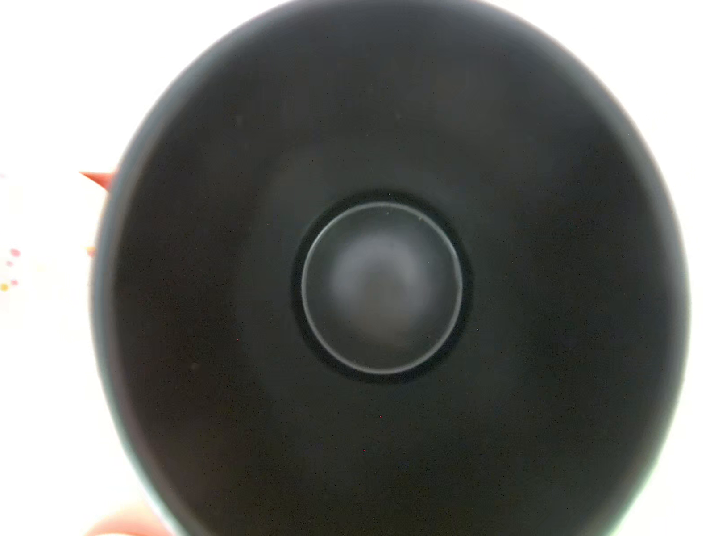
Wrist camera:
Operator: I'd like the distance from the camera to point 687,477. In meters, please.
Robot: 0.124
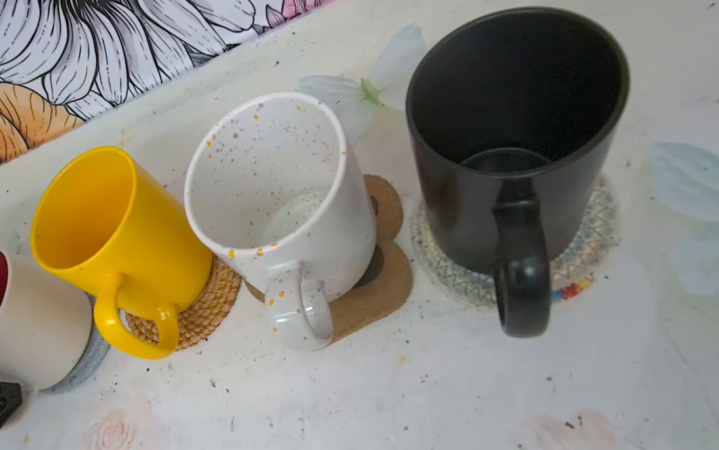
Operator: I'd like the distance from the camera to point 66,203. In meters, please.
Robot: 0.260
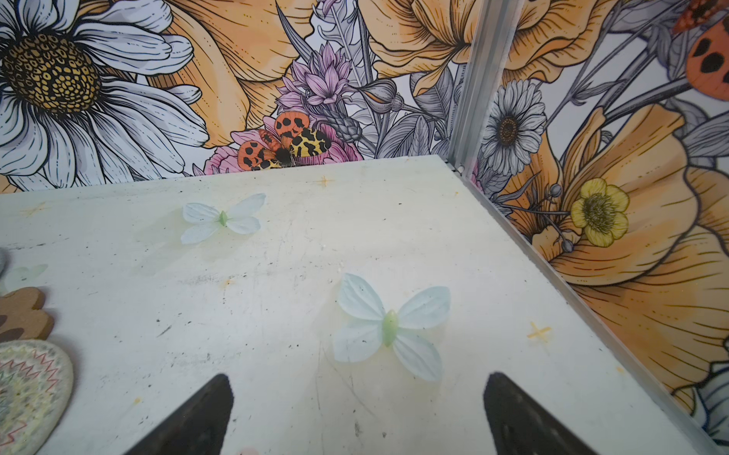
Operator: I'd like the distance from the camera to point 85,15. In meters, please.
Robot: 0.296
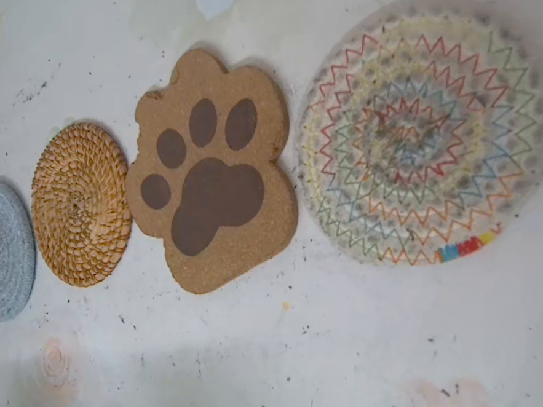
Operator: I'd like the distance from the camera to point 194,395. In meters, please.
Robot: 0.239
